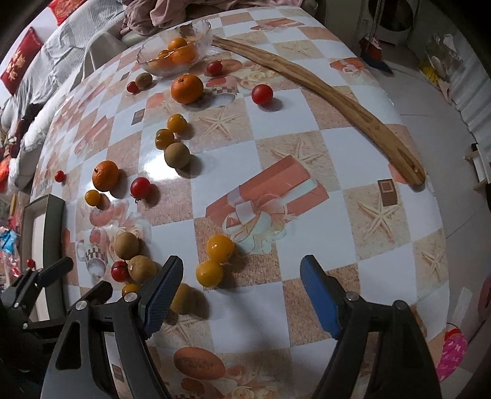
Wiping the photo from its right edge toward its left edge, which gets reached sooner, the red tomato at (261, 94) or the orange-yellow tomato at (176, 123)?
the red tomato

If I poke the right side of the orange-yellow tomato at (176, 123), as seen in the image, does it move closer to the red tomato at (261, 94)?
no

